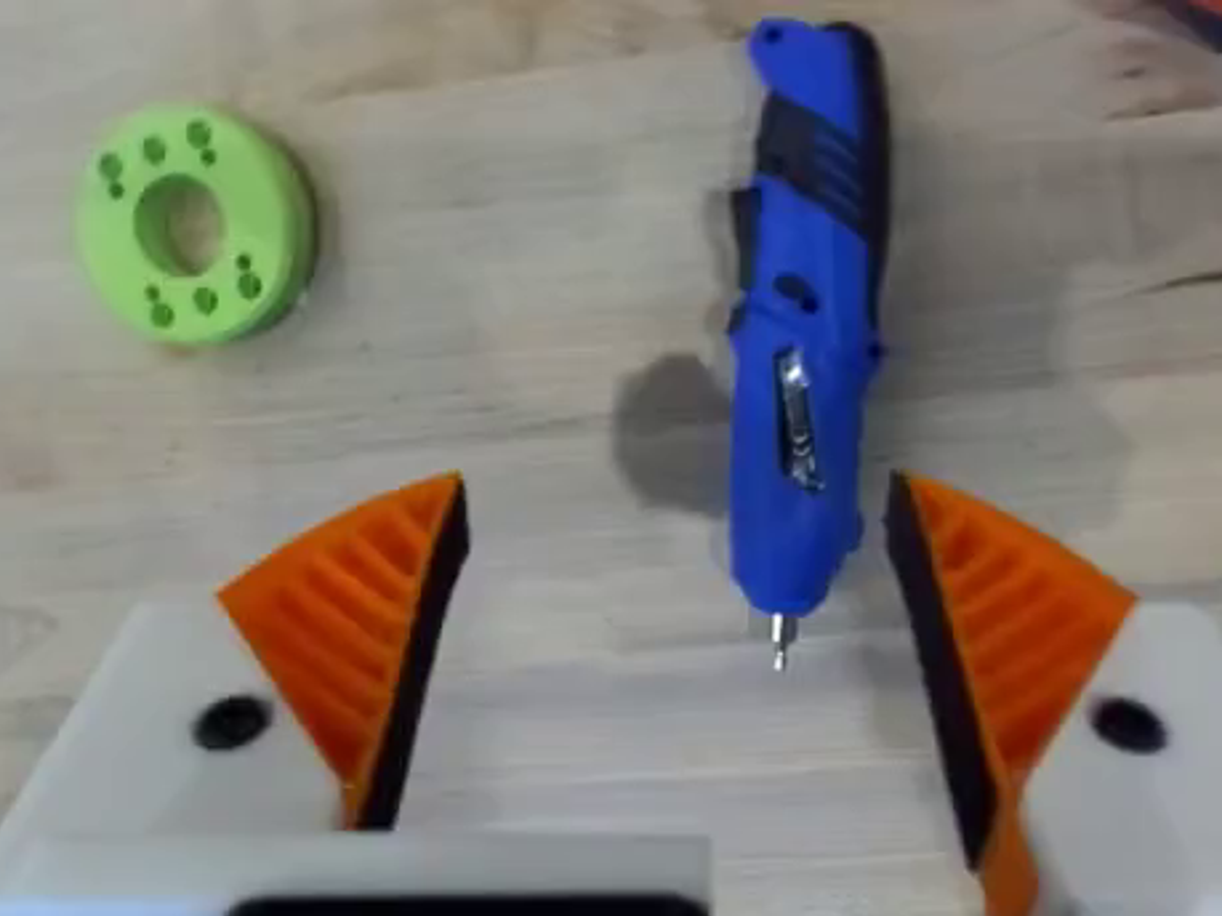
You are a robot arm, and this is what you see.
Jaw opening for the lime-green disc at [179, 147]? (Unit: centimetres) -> 9.0
